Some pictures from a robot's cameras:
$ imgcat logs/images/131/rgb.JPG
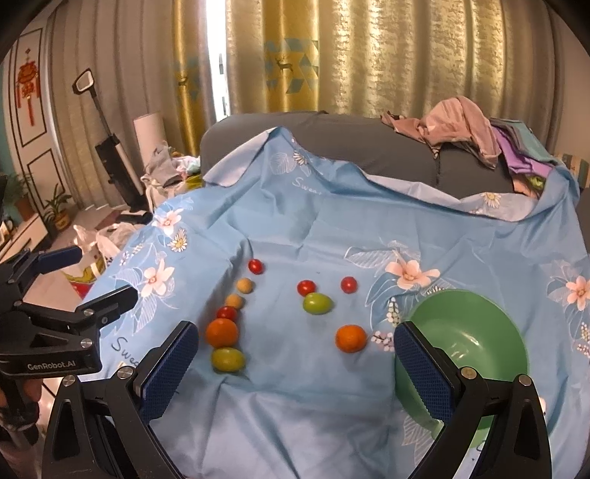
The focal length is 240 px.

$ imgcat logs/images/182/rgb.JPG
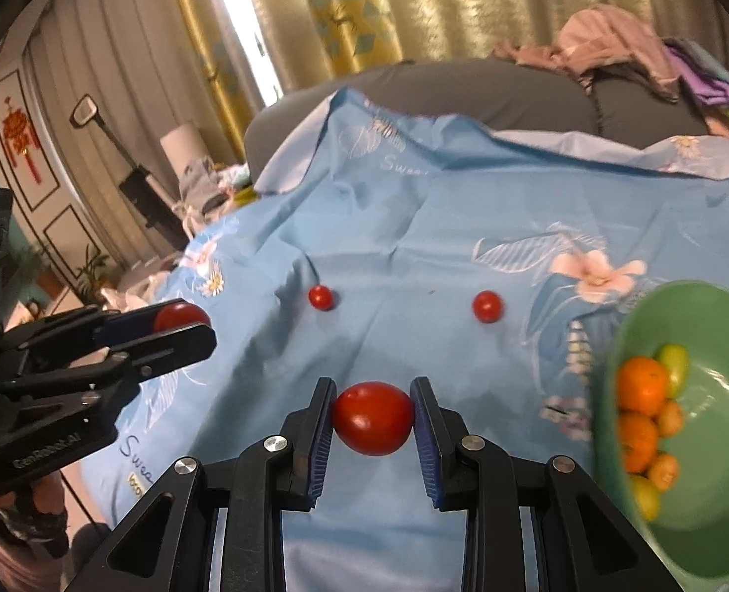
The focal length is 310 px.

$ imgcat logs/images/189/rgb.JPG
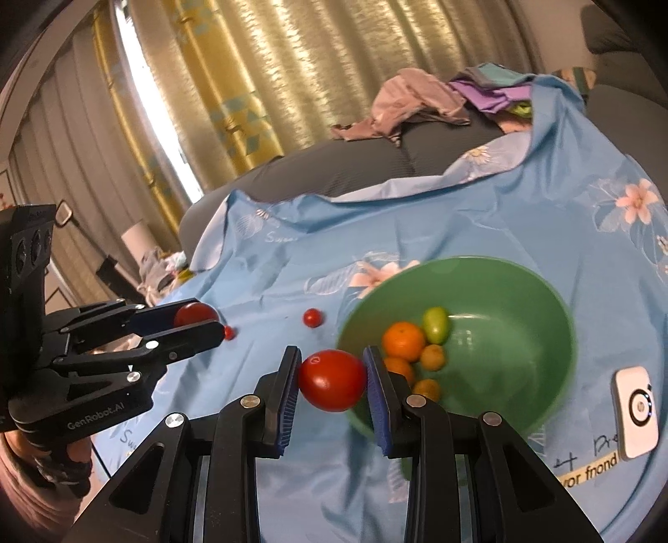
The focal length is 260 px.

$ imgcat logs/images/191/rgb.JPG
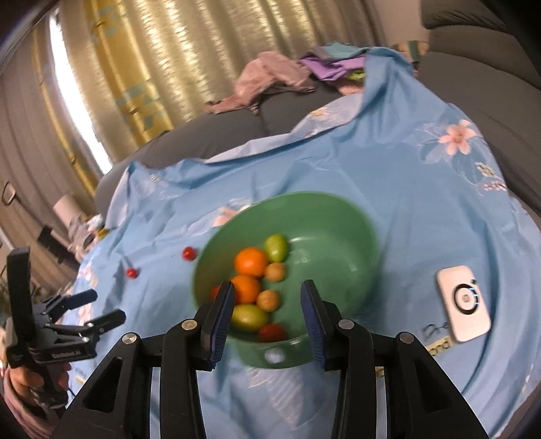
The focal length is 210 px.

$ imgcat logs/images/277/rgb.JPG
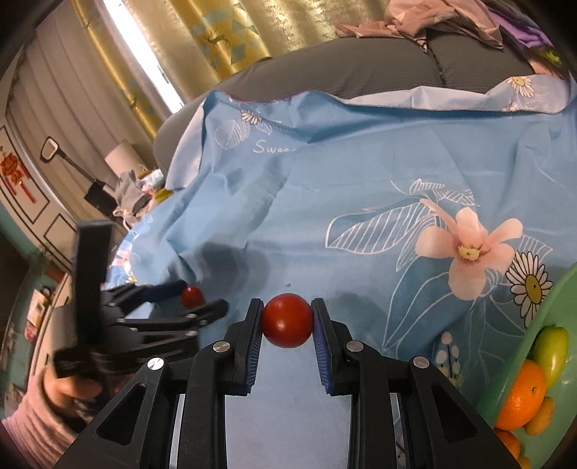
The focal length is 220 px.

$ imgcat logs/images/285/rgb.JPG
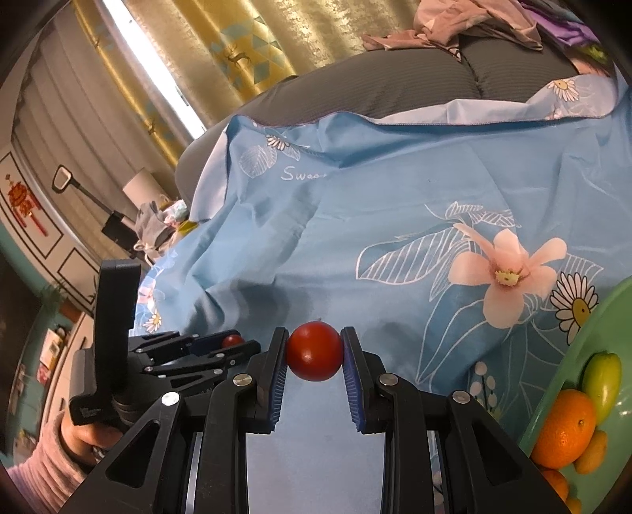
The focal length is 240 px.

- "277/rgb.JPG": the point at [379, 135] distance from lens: 32 cm
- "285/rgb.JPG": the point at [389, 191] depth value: 29 cm
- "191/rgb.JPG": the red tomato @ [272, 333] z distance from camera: 20 cm
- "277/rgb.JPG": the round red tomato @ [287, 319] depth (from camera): 10 cm
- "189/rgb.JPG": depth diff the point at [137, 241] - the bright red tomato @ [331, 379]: 91 cm
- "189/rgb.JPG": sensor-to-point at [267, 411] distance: 7 cm
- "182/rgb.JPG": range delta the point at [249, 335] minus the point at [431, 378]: 5 cm
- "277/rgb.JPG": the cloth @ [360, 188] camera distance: 25 cm
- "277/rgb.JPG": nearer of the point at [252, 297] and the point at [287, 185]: the point at [252, 297]
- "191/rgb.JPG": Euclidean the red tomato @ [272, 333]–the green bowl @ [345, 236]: 14 cm
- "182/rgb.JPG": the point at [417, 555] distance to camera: 12 cm
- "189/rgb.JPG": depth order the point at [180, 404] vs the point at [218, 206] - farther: the point at [218, 206]
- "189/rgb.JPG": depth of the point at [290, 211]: 62 cm
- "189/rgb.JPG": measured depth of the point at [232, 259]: 67 cm
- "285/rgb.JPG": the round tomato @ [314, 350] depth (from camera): 10 cm
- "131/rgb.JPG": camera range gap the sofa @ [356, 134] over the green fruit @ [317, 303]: 28 cm
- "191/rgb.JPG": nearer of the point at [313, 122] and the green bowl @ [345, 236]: the green bowl @ [345, 236]
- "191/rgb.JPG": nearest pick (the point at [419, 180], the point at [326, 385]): the point at [326, 385]
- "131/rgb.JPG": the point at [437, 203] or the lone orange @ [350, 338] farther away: the point at [437, 203]
